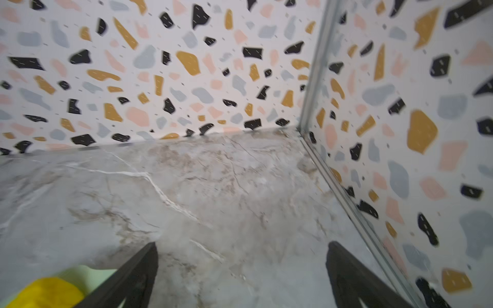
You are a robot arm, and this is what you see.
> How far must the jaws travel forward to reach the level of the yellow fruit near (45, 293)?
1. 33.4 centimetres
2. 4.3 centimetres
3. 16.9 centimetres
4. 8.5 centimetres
2. 4.3 centimetres
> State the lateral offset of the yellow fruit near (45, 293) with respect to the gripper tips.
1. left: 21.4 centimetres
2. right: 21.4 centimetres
1. left: 21.4 centimetres
